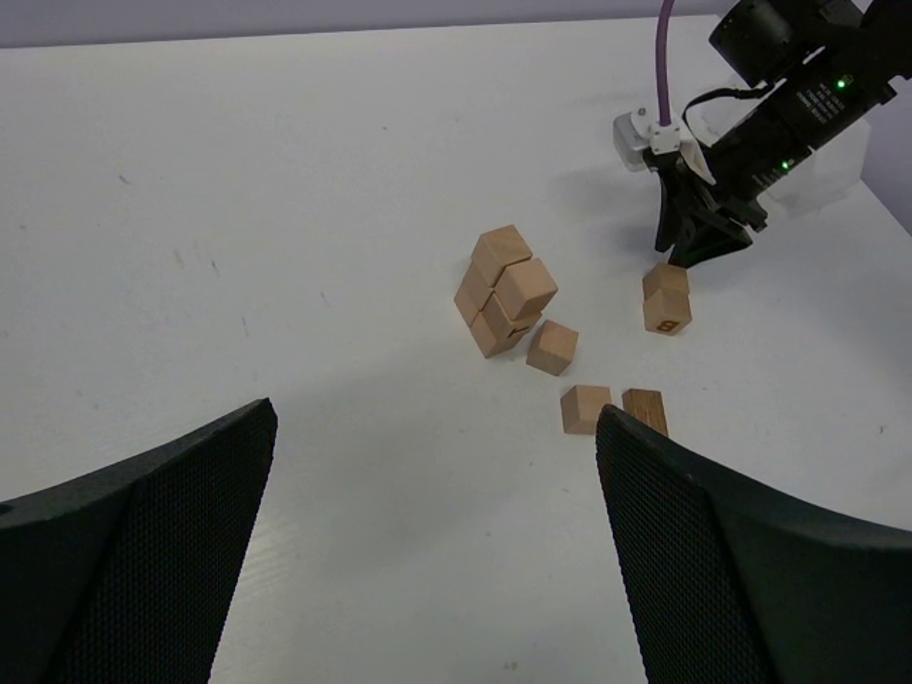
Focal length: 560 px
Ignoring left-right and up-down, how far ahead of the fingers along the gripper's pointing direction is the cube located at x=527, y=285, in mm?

203 millimetres

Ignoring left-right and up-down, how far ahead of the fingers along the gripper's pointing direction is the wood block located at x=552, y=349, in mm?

202 millimetres

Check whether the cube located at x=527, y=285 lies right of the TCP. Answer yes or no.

yes

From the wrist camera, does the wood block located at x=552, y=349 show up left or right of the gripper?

right

